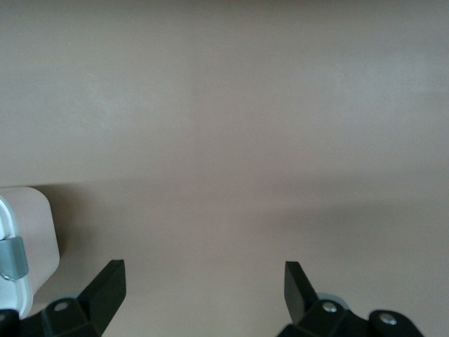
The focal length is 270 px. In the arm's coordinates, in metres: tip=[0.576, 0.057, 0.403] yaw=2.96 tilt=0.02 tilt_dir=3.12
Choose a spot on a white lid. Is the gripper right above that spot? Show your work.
White lid: at (16, 294)
Going straight down, the gripper lands at: (214, 176)
Offset right in the picture ≈ -0.316 m
Offset up in the picture ≈ -0.162 m
Picture right, in the arm's axes = (cos(yaw), sin(yaw)) = (cos(2.96), sin(2.96)) = (-0.984, 0.181)
Picture up, in the arm's axes = (-sin(yaw), cos(yaw)) = (-0.181, -0.984)
Move = offset right * picture right + offset up * picture up = -0.316 * (-0.984, 0.181) + (-0.162) * (-0.181, -0.984) = (0.340, 0.102) m
Target = tip + move = (0.576, 0.057) + (0.340, 0.102) = (0.916, 0.159) m
Length of the move = sqrt(0.340^2 + 0.102^2) = 0.355 m
Lined up (within 0.02 m)? 0.355 >= 0.02, so no
